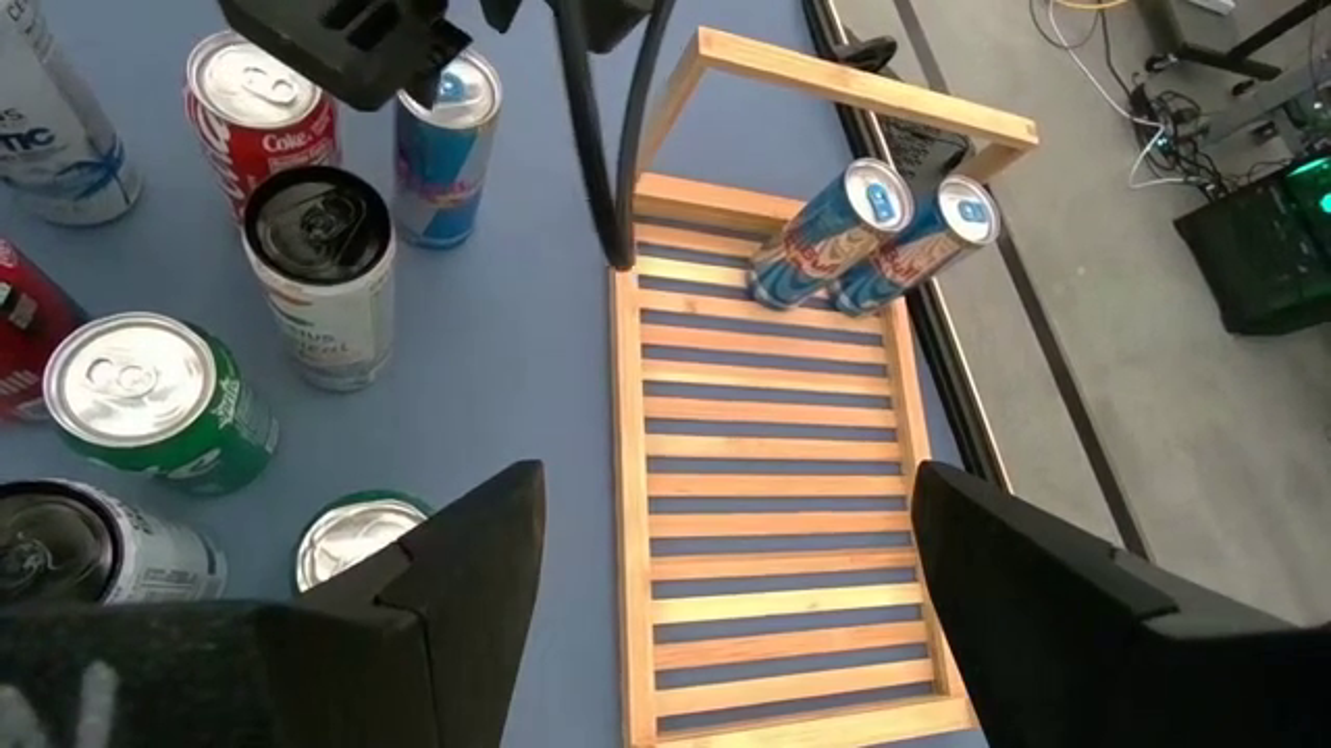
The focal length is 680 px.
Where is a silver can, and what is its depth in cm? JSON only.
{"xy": [367, 518], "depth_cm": 27.2}
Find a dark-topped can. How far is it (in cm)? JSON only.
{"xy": [90, 551], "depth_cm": 21.2}
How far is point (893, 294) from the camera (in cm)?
52.2
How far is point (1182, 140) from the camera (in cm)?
237.2
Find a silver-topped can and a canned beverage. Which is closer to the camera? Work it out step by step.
Silver-topped can: at (446, 134), depth ≈ 33.7 cm
Canned beverage: at (159, 414), depth ≈ 25.5 cm
Comparison: 25.5 < 33.7
Closer to the camera: canned beverage
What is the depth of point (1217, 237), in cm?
217.3
